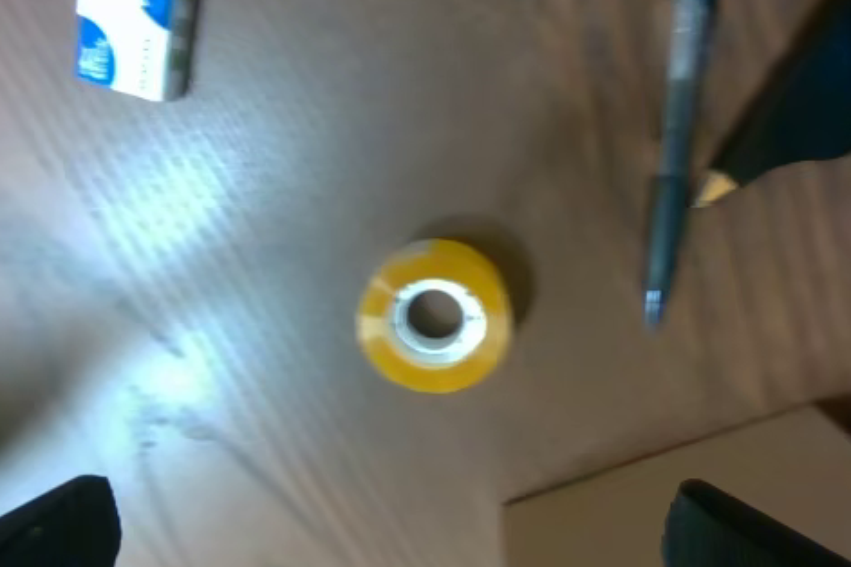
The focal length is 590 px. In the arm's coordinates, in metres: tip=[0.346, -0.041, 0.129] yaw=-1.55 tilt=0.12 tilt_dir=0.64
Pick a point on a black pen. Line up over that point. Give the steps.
Black pen: at (689, 58)
Where the gripper would land: (407, 277)
Gap right in the picture ≈ 0.088 m
Gap up in the picture ≈ 0.074 m
Picture right, in the arm's axes = (cos(yaw), sin(yaw)) = (cos(-1.55), sin(-1.55)) = (0.021, -1.000)
Picture up, in the arm's axes = (-sin(yaw), cos(yaw)) = (1.000, 0.021)
Move = gap right · picture right + gap up · picture up = 0.088 · (0.021, -1.000) + 0.074 · (1.000, 0.021) = (0.076, -0.086) m
Target = tip + move = (0.346, -0.041) + (0.076, -0.086) = (0.422, -0.127) m
Length of the move = √(0.076² + (-0.086)²) = 0.115 m
Already lined up (within 0.02 m)? 0.115 ≥ 0.02, so no
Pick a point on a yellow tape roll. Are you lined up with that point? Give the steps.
Yellow tape roll: at (427, 363)
Where the gripper would land: (407, 277)
Gap right in the picture ≈ 0.007 m
Gap up in the picture ≈ -0.034 m
Picture right, in the arm's axes = (cos(yaw), sin(yaw)) = (cos(-1.55), sin(-1.55)) = (0.021, -1.000)
Picture up, in the arm's axes = (-sin(yaw), cos(yaw)) = (1.000, 0.021)
Move = gap right · picture right + gap up · picture up = 0.007 · (0.021, -1.000) + (-0.034) · (1.000, 0.021) = (-0.034, -0.008) m
Target = tip + move = (0.346, -0.041) + (-0.034, -0.008) = (0.312, -0.049) m
Length of the move = √((-0.034)² + (-0.008)²) = 0.035 m
Lined up (within 0.02 m)? 0.035 ≥ 0.02, so no
